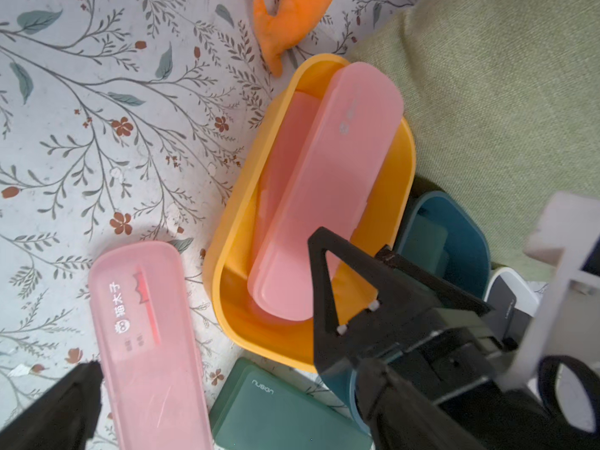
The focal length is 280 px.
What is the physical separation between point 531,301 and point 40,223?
0.585 meters

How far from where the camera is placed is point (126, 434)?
0.686 feet

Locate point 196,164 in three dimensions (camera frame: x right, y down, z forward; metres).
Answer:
(-0.095, -0.052, 0.245)

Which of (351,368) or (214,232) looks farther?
(214,232)

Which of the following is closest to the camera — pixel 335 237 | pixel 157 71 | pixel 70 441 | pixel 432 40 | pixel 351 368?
pixel 70 441

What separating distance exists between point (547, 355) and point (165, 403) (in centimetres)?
24.3

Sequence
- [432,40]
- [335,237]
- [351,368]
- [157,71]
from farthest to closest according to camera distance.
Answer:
[432,40] → [157,71] → [335,237] → [351,368]

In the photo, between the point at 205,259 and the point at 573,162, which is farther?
the point at 573,162

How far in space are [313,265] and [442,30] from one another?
218 millimetres

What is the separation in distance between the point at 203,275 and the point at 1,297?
0.147m

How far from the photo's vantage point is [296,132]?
0.269 m

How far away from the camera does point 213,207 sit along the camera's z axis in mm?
257

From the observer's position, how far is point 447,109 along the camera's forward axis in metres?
0.286

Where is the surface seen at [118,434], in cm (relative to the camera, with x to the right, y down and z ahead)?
(-14.2, 15.6, 20.4)

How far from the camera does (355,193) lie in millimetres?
266

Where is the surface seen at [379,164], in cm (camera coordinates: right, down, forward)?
(6.7, -5.1, 27.5)

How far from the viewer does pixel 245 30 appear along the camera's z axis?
0.267 metres

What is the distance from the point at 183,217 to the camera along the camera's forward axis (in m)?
0.241

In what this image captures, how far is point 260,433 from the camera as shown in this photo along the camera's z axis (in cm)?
26.6

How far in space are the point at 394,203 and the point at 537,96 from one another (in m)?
0.122

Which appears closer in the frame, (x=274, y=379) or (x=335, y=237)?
(x=335, y=237)

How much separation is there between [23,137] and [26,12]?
0.086m

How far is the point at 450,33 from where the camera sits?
0.258 meters
